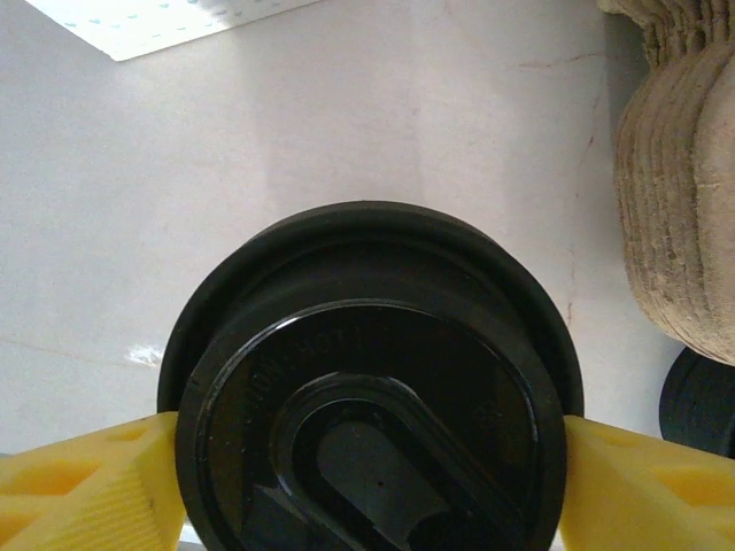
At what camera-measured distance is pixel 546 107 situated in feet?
0.616

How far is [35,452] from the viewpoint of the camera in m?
0.072

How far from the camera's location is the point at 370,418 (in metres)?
0.081

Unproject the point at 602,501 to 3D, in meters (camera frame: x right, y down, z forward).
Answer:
(0.039, 0.037, 0.073)

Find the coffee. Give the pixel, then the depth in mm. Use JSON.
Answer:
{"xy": [368, 402], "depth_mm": 80}

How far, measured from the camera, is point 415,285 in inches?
3.08

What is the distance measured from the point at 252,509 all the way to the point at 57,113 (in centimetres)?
18.4

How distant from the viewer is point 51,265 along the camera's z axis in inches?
7.69

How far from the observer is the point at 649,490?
0.206 ft

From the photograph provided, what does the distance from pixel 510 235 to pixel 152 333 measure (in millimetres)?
164

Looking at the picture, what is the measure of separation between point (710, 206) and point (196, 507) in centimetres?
13.7

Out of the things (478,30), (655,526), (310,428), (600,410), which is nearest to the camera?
(655,526)

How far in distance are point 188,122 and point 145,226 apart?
0.048m

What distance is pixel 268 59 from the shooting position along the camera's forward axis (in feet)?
0.603

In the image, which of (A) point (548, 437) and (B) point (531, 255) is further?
(B) point (531, 255)

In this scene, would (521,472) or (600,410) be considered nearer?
(521,472)

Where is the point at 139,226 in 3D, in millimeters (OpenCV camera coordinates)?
(-97, -21, 193)

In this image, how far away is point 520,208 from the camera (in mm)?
194
